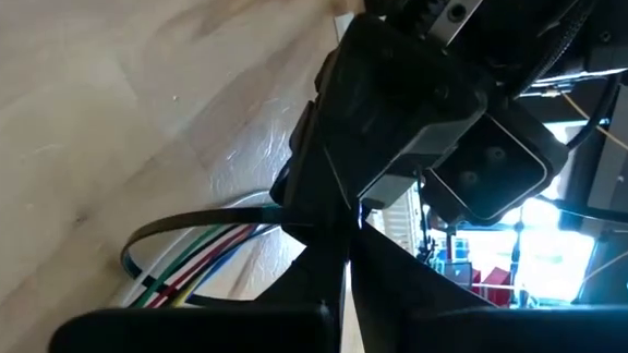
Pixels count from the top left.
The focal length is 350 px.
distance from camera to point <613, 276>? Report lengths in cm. I'd say 315.6cm.
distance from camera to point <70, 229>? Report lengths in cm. I'd say 11.9cm.
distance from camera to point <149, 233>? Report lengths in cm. I'd say 14.6cm.
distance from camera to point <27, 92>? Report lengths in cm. I'd say 10.8cm.
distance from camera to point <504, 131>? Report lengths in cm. I'd say 15.6cm.
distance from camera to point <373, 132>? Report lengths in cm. I'd say 11.4cm.
